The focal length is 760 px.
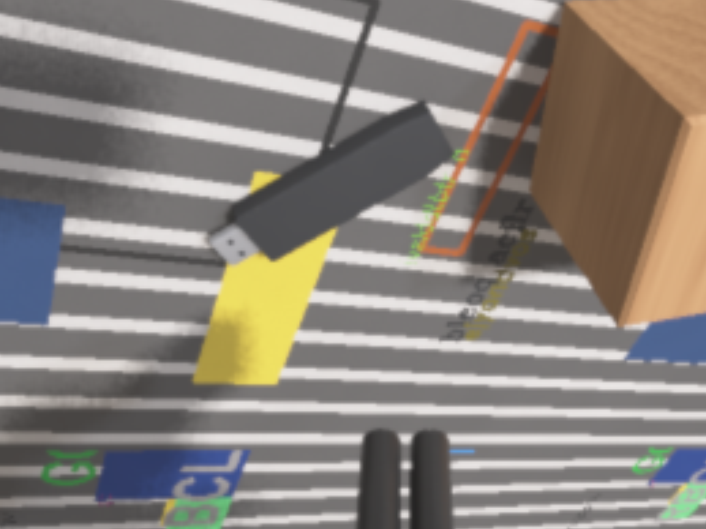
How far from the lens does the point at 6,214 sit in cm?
13.5

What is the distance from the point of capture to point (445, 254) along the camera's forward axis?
0.164 meters

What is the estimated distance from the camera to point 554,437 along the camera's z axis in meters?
0.223

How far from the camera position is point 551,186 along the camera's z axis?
0.144 meters

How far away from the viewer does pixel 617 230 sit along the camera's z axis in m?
0.121

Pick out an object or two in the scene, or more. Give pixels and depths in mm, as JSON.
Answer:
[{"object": "plug", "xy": [336, 186], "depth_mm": 138}]

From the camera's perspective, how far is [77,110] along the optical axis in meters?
0.125
